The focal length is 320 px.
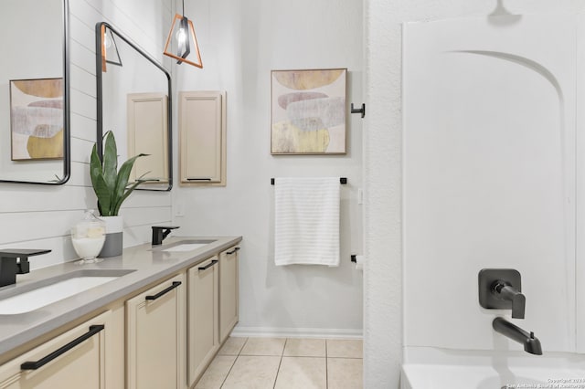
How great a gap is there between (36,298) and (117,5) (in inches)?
70.7

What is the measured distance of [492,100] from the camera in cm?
84

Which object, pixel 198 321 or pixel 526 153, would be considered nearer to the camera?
pixel 526 153

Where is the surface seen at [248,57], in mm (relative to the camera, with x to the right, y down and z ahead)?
(-370, -1141, 2656)

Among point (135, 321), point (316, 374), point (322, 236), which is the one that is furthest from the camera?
point (322, 236)

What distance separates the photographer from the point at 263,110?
266 cm

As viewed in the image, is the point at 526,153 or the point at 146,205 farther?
the point at 146,205

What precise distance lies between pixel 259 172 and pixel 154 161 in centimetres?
80

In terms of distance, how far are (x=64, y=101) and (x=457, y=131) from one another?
5.61 ft

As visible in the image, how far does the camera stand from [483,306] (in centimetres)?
83

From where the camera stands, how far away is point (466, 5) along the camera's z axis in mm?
869

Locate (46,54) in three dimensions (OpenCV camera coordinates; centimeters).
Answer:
(-111, -63, 144)

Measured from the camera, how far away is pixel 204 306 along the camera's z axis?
1872 millimetres

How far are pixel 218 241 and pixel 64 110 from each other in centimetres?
124

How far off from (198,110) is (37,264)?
1.66 metres

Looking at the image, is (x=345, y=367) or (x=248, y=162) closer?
(x=345, y=367)

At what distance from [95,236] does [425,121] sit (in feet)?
4.85

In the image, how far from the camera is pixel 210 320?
1985 mm

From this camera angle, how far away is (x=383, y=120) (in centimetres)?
89

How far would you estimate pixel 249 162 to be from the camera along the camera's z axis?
2660 millimetres

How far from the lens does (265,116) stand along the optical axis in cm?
265

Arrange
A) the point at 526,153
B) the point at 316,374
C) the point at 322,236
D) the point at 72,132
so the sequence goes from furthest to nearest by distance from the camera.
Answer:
the point at 322,236, the point at 316,374, the point at 72,132, the point at 526,153

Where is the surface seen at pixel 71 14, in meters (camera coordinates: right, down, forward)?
(-1.11, -0.91, 1.60)
